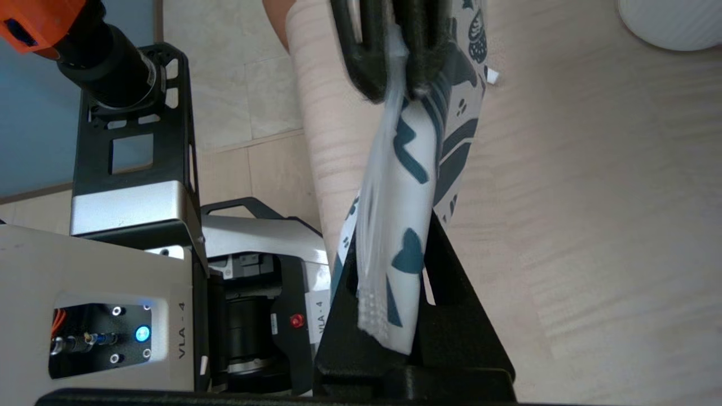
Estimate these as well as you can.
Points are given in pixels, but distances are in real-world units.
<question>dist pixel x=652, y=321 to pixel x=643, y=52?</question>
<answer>Approximately 21.1 cm</answer>
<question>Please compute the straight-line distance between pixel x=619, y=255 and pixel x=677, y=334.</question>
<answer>Approximately 5.4 cm</answer>
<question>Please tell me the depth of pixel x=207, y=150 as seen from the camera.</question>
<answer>Approximately 133.2 cm</answer>
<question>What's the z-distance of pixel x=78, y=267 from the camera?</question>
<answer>Approximately 27.8 cm</answer>
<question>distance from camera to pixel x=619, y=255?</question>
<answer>Approximately 24.2 cm</answer>
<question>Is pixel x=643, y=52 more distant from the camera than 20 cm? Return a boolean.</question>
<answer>True</answer>
